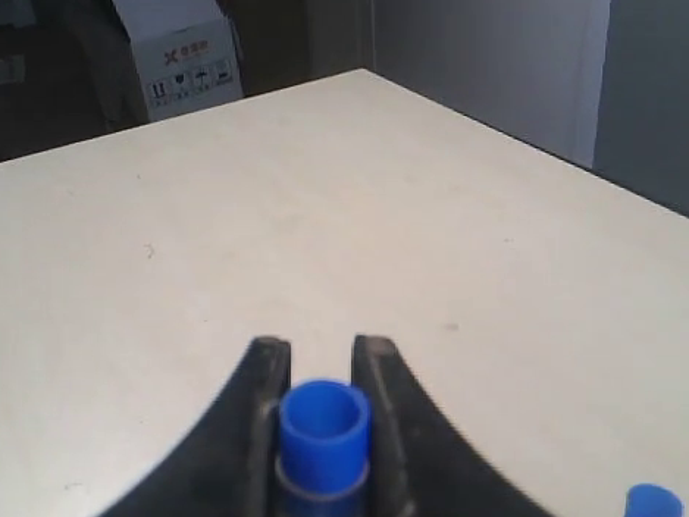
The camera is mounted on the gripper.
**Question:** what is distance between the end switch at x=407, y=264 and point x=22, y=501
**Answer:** not visible

**Question:** Is a white cardboard box visible? Write 1 for yes and 0 for no.
**Answer:** 1

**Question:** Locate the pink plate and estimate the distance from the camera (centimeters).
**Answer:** no pink plate in view

**Question:** Let me know whether point x=629, y=376 is farther from the camera than 86 cm. Write 1 for yes and 0 for no.
**Answer:** 0

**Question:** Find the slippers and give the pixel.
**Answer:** no slippers visible

